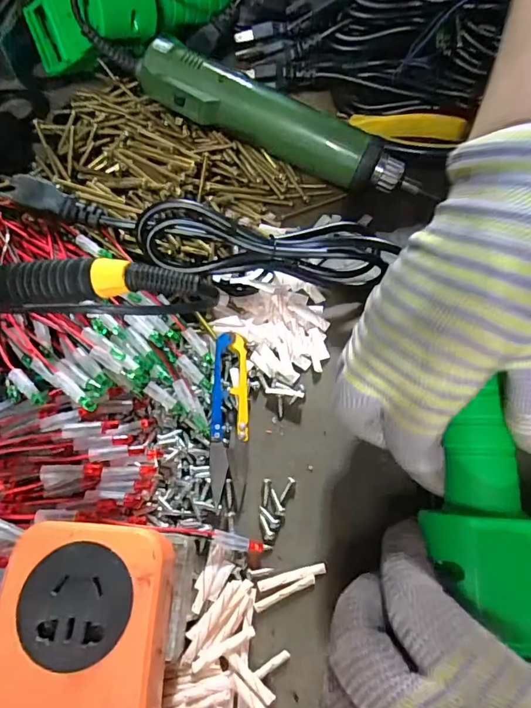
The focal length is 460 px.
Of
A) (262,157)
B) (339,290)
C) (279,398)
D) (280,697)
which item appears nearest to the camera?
(280,697)

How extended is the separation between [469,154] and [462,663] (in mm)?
180

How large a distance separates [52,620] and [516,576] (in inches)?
7.01

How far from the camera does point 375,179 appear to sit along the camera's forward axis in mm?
334

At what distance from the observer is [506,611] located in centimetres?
17.6

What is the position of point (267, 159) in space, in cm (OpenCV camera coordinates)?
(0.2, -14.9, 34.9)

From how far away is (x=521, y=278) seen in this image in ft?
0.511

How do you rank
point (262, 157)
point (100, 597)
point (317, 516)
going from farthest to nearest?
1. point (262, 157)
2. point (317, 516)
3. point (100, 597)

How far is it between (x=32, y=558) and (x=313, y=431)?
6.14 inches

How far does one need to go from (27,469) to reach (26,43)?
38.8cm

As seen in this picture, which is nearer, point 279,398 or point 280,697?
point 280,697

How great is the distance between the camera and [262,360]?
28.4 centimetres

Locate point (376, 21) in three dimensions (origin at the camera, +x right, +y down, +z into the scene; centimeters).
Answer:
(9.3, -27.9, 38.3)

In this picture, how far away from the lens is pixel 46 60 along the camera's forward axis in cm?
38.1

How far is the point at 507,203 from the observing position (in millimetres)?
161

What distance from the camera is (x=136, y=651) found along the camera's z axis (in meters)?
0.164

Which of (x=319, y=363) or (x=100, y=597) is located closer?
(x=100, y=597)

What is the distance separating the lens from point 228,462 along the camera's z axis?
255mm

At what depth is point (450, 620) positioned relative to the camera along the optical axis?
159 millimetres

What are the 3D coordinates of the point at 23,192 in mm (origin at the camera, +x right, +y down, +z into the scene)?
(-145, -97, 274)

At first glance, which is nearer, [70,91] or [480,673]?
[480,673]

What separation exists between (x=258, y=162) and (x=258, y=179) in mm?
17

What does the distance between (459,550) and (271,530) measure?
0.311 ft
